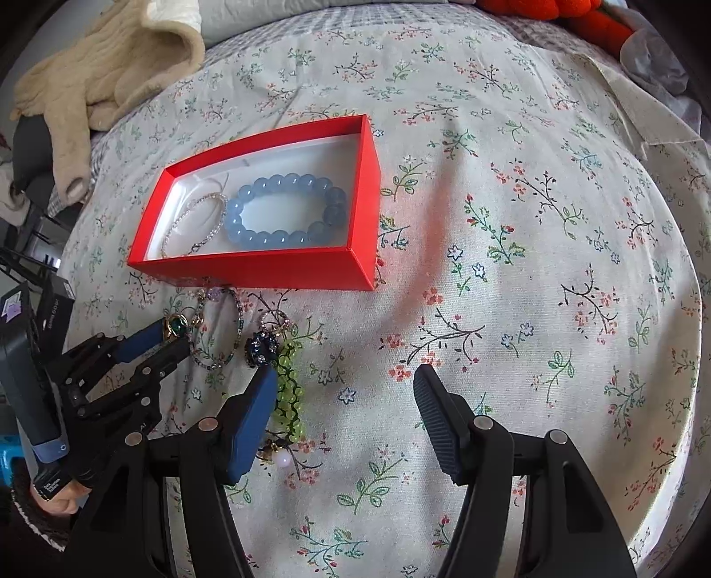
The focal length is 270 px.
Say whether pixel (x=355, y=98) sits closer to the lens than pixel (x=348, y=352) does.
=> nope
Report the depth value at pixel (x=313, y=496). Use m. Digits only.
=> 0.135
Check if pixel (x=244, y=83) is closer to camera than pixel (x=463, y=296).
=> nope
What is the depth value of pixel (x=494, y=457)? Use m. Digits only.
=> 0.059
In this picture, how far from the camera is pixel (x=436, y=503)? Use m. Digits only.
=> 0.122
